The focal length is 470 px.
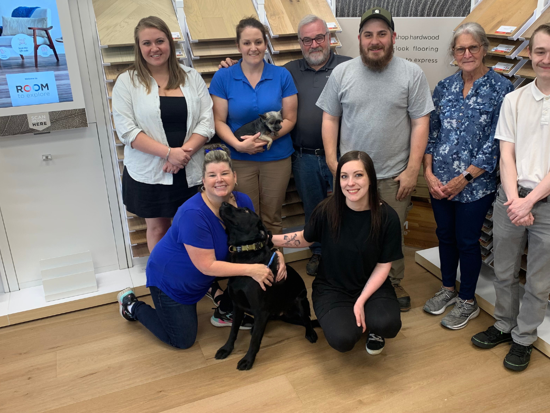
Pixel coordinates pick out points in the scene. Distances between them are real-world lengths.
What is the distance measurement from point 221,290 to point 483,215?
1.59m

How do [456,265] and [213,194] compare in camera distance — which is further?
[456,265]

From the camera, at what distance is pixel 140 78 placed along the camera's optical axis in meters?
2.50

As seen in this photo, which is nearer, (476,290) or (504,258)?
(504,258)

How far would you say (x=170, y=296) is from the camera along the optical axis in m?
2.43

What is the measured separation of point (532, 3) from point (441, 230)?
1.45 m

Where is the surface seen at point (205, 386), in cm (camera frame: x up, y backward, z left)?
(-85, -224, 33)

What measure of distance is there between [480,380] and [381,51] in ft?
5.49

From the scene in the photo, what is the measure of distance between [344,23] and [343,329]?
2194 mm

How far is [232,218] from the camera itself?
7.13ft

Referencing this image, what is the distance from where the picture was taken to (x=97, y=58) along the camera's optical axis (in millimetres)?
2902

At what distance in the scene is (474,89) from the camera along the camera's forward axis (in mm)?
2294

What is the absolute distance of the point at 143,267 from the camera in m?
3.32

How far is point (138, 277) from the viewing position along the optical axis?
322 cm

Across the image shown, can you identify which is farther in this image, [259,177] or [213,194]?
[259,177]

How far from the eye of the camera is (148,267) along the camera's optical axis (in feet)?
8.11

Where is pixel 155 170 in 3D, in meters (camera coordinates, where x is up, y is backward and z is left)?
(0.20, -2.61, 0.66)

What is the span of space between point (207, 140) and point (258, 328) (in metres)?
1.07

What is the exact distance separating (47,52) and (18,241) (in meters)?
1.18

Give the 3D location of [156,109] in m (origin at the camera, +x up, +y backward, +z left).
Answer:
(0.51, -2.50, 0.63)

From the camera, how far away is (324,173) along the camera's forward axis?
289 centimetres
